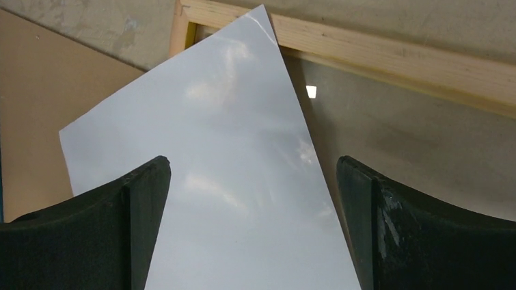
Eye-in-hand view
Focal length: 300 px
Q: With 40 centimeters more along my pointing direction, would I still be short of the brown backing board at 56,77? (yes/no)
A: No.
Q: How far laterally do the gripper fingers have to travel to be aligned with the brown backing board at 56,77?
A: 21.8 centimeters to the left to line up with the brown backing board at 56,77.
